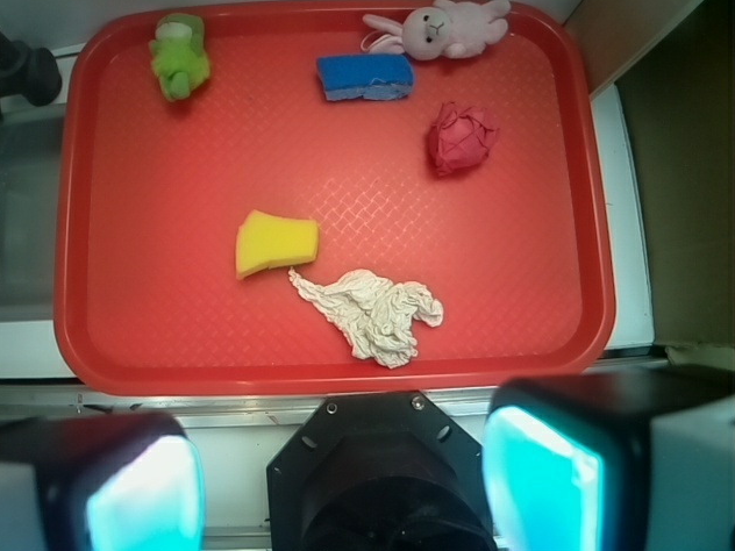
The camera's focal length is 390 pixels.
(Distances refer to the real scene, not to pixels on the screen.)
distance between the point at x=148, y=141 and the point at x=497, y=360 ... 32.4 cm
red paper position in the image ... x=459, y=137
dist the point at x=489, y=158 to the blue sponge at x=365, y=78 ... 11.7 cm
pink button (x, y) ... no pink button visible
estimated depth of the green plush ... 27.8 cm
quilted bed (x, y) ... can't see any quilted bed
